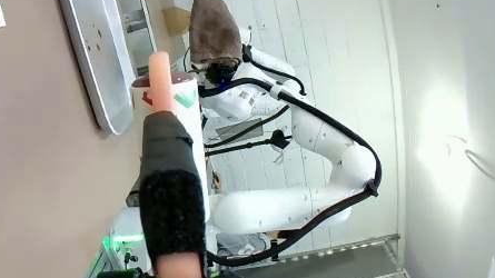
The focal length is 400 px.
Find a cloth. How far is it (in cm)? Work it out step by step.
Pixel: (215, 39)
Endpoints: (190, 27), (238, 32)
Apparent span = √((238 − 190)² + (32 − 27)²) = 48 px
Real span ≈ 10.7 cm
Distance from the camera = focal length × real span / apparent span = 400 × 10.7 / 48 = 89.2 cm
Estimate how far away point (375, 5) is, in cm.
322.6
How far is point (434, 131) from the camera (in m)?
3.01
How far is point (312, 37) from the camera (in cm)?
351.5
